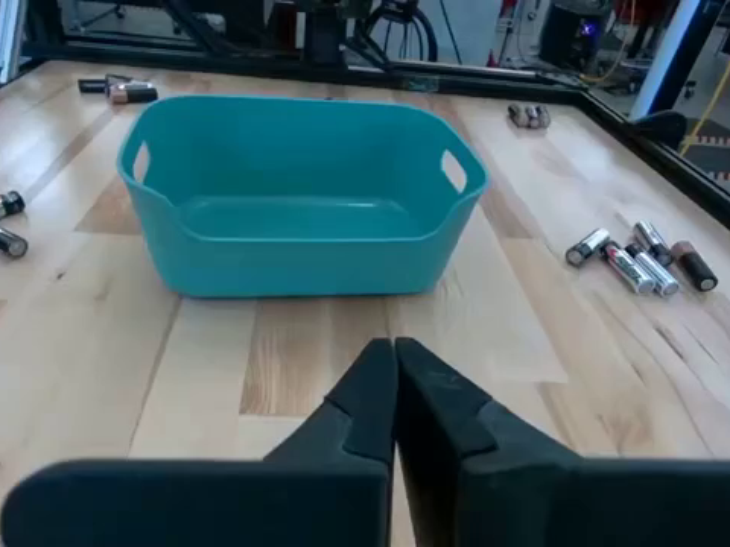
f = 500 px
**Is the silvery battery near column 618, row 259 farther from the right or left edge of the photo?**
left

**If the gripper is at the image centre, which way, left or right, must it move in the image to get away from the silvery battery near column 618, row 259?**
left

